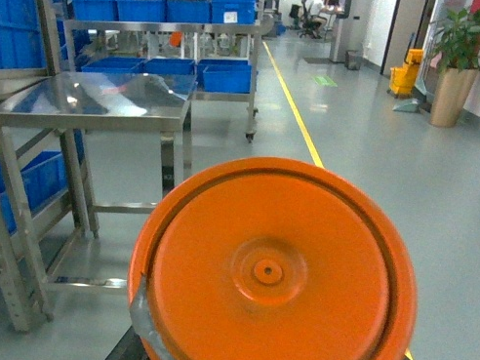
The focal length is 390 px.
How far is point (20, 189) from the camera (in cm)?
117.4
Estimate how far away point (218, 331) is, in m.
0.065
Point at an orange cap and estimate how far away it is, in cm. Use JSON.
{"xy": [271, 273], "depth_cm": 6.7}
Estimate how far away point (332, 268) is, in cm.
6.7
